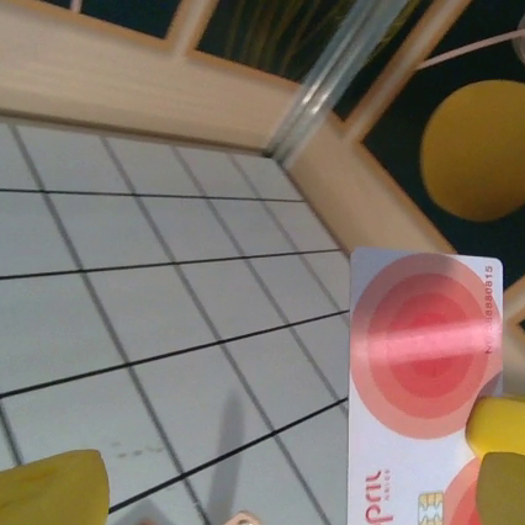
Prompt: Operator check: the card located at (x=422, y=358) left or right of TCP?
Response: right

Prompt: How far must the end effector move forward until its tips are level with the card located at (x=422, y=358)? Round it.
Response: 5 cm

